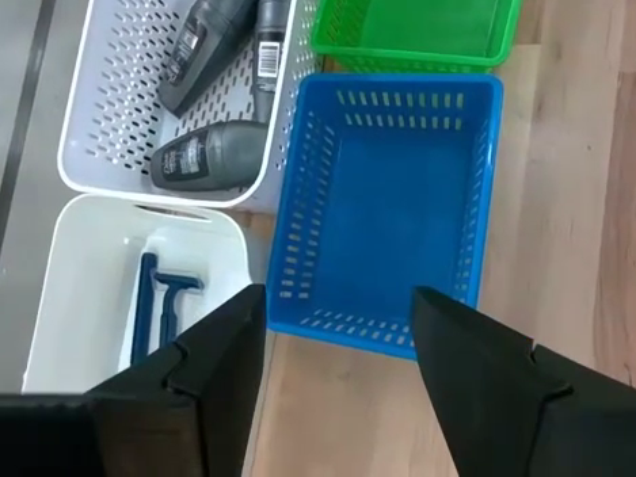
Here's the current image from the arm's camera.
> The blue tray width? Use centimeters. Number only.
11.2
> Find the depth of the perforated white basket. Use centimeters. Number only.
34.2
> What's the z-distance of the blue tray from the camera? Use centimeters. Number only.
28.8
